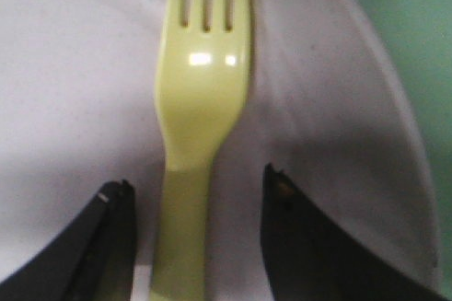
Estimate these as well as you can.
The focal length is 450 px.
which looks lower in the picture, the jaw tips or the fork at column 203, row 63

the jaw tips

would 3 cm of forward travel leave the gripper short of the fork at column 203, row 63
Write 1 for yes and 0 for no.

0

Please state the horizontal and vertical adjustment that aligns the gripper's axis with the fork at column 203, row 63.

right: 0.1 cm; up: 3.5 cm

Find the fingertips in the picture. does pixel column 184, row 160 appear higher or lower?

higher

